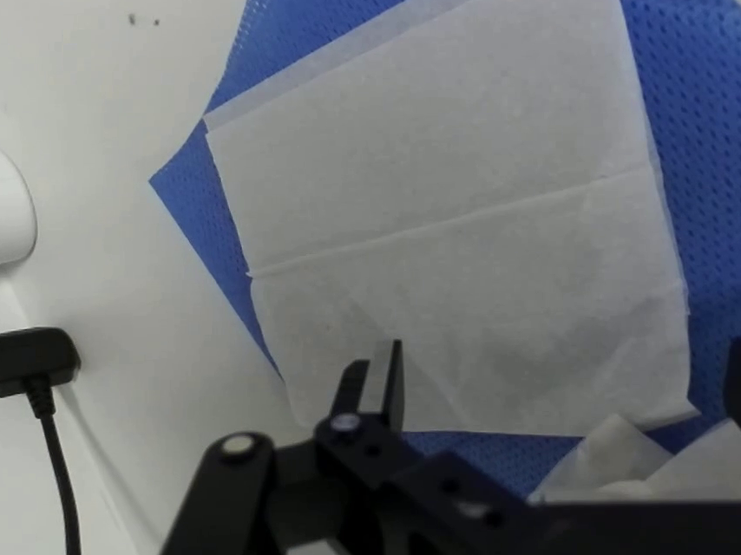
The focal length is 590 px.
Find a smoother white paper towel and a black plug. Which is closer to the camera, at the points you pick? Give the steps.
Smoother white paper towel: pixel (442, 189), depth ≈ 21.4 cm
Black plug: pixel (29, 356), depth ≈ 39.0 cm
Depths: 21.4 < 39.0
Answer: smoother white paper towel
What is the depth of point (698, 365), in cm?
18.8
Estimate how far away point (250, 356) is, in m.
0.314
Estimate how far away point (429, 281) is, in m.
0.230
